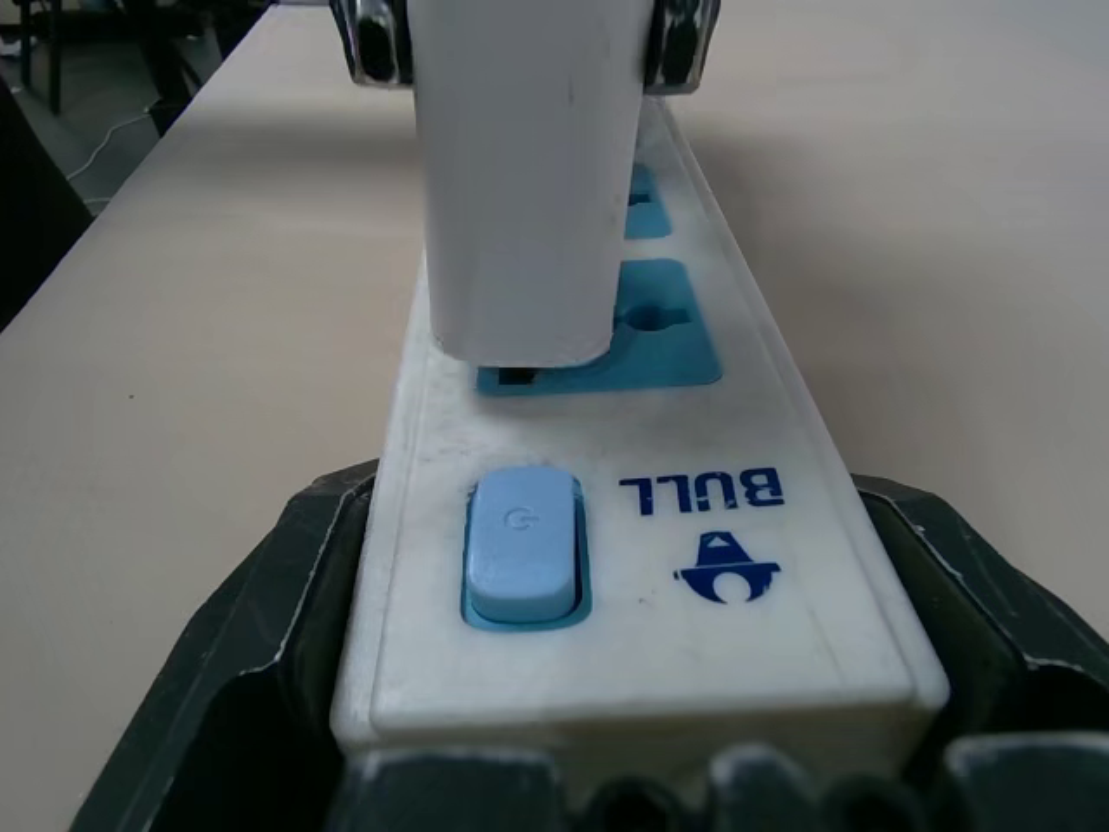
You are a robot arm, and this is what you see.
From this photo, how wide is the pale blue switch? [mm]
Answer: 10mm
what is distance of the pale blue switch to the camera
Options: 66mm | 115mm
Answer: 66mm
